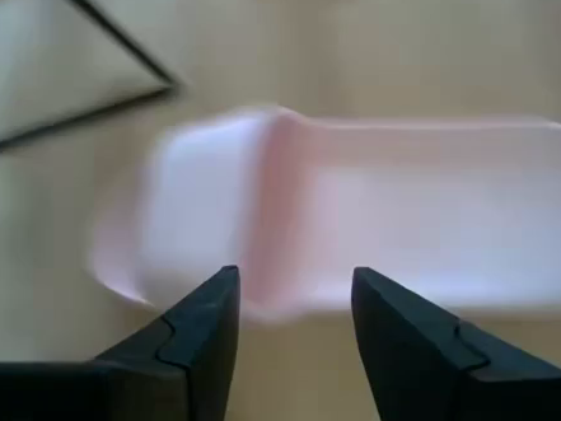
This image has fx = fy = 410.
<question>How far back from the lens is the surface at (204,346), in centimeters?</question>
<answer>I'd say 6.4 centimeters.</answer>
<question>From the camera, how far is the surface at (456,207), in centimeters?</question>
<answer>Around 19.4 centimeters.</answer>
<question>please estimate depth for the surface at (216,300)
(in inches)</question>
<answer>The surface at (216,300) sits about 3.2 inches away.</answer>
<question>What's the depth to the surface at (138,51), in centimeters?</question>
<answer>I'd say 29.1 centimeters.</answer>
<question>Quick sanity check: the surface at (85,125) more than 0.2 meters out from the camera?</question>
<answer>Yep.</answer>
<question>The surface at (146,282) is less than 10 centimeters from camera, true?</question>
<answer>Nope.</answer>
